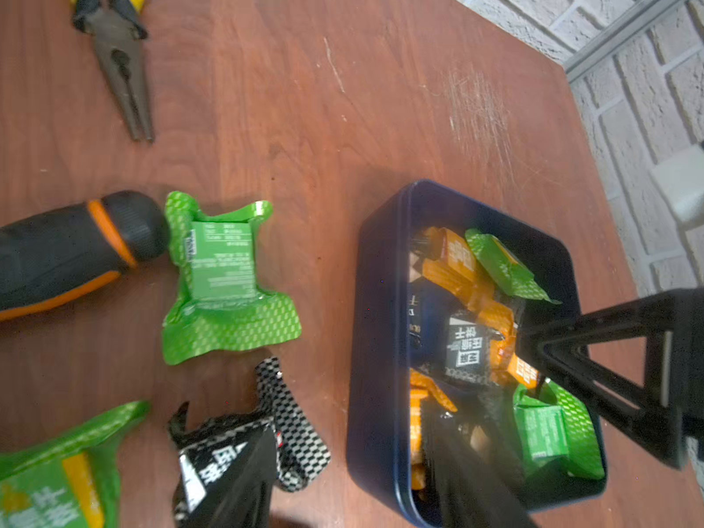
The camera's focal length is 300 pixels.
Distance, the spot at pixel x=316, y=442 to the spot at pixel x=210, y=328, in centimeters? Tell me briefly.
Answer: Around 9.0 cm, point to point.
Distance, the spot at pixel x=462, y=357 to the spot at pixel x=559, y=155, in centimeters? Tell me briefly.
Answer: Around 37.0 cm, point to point.
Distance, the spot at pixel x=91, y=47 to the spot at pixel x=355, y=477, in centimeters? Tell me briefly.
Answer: Around 31.2 cm, point to point.
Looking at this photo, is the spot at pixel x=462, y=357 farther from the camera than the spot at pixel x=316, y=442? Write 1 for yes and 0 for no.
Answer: 1
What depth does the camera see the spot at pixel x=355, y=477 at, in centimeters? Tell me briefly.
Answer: Estimated at 18.1 cm.
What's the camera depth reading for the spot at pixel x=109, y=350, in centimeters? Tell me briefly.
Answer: 15.6 cm.
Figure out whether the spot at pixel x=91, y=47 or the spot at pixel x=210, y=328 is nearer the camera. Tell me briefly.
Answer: That's the spot at pixel x=210, y=328.
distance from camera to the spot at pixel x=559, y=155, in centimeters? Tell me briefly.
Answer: The spot at pixel x=559, y=155 sits about 44.1 cm away.
